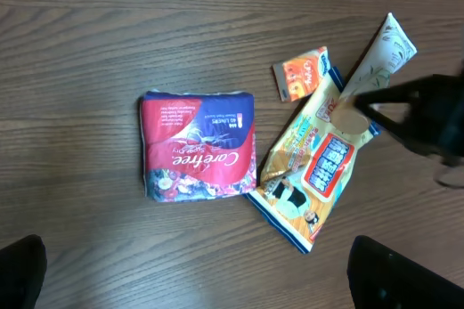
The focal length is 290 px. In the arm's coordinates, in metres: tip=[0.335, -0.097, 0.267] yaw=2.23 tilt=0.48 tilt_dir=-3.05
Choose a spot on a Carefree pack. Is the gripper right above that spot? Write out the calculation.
Carefree pack: pixel (198, 148)
Spot straight below the gripper: (131, 164)
Error right in the picture ~ 0.068 m
Error up in the picture ~ 0.023 m
Picture right, in the arm's axes = (cos(yaw), sin(yaw)) = (cos(2.23), sin(2.23)) = (-0.612, 0.790)
Picture up, in the arm's axes = (-sin(yaw), cos(yaw)) = (-0.790, -0.612)
Move = error right * picture right + error up * picture up = 0.068 * (-0.612, 0.790) + 0.023 * (-0.790, -0.612) = (-0.060, 0.040) m
New position = tip + move = (0.335, -0.097) + (-0.060, 0.040) = (0.275, -0.057) m
Distance to move = sqrt((-0.060)**2 + 0.040**2) = 0.072 m
Lined up (within 0.02 m)? 0.072 >= 0.02, so no
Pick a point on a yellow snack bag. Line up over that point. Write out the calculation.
Yellow snack bag: pixel (315, 166)
Spot straight below the gripper: (131, 164)
Error right in the picture ~ 0.242 m
Error up in the picture ~ -0.004 m
Picture right, in the arm's axes = (cos(yaw), sin(yaw)) = (cos(2.23), sin(2.23)) = (-0.612, 0.790)
Picture up, in the arm's axes = (-sin(yaw), cos(yaw)) = (-0.790, -0.612)
Move = error right * picture right + error up * picture up = 0.242 * (-0.612, 0.790) + (-0.004) * (-0.790, -0.612) = (-0.145, 0.194) m
New position = tip + move = (0.335, -0.097) + (-0.145, 0.194) = (0.190, 0.097) m
Distance to move = sqrt((-0.145)**2 + 0.194**2) = 0.242 m
Lined up before the move (within 0.02 m)? 0.242 >= 0.02, so no
